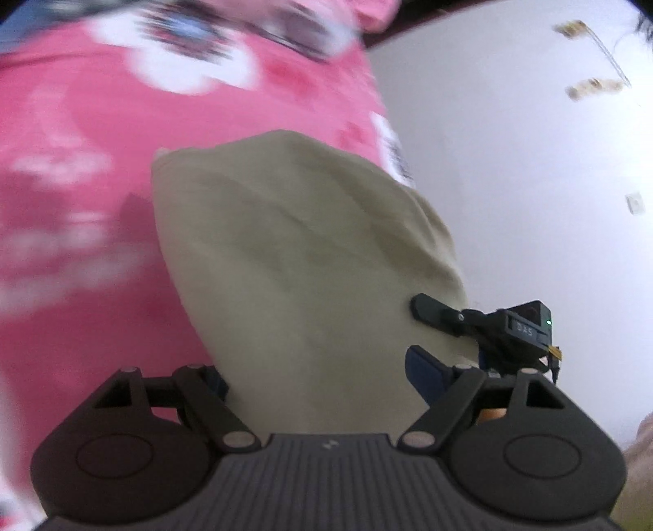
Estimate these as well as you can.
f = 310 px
further back: the spot at [503, 70] or the spot at [369, 47] - The spot at [369, 47].
the spot at [524, 390]/the white wall at [510, 163] closer to camera - The spot at [524, 390].
farther from camera (the spot at [185, 339] vs the spot at [211, 136]) - The spot at [211, 136].
nearest pick (the spot at [229, 39], the spot at [511, 172]) - The spot at [229, 39].
spatial distance the white wall at [510, 163] to the spot at [369, 47] - 113.6 cm.
Distance (the spot at [503, 70], the spot at [511, 172]) - 56.7 cm.
